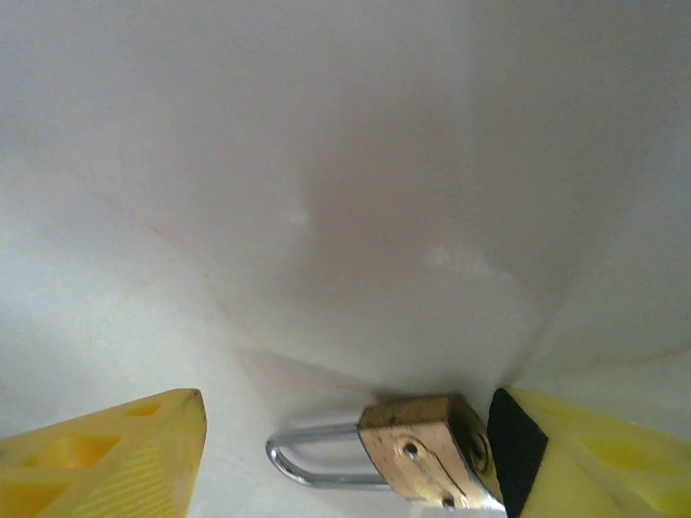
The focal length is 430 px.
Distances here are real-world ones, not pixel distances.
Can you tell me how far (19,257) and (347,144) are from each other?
0.138 meters

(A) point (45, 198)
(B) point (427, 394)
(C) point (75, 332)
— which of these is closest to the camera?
(B) point (427, 394)

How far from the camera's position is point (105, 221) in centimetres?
11.7

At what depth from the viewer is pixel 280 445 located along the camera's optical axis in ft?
0.467

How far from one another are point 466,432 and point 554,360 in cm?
2.6

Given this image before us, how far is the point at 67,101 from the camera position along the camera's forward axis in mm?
98

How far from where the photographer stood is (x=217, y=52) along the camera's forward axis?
2.98 inches

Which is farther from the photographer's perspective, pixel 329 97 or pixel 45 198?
pixel 45 198

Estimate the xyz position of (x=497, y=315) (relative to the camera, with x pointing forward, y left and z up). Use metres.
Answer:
(0.081, -0.029, -0.011)

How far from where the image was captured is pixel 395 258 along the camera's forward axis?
8.4 cm

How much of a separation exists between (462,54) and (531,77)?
0.010 metres

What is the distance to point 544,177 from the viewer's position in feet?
0.212

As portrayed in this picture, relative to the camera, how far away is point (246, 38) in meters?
0.072

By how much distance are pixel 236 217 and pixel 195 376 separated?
72mm

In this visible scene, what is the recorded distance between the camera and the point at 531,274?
2.90 inches

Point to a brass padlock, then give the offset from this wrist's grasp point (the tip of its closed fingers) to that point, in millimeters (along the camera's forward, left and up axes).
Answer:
[427, 446], offset (0, -17, -8)

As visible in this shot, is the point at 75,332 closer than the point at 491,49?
No

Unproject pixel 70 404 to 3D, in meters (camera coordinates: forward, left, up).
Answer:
(0.210, 0.136, -0.073)
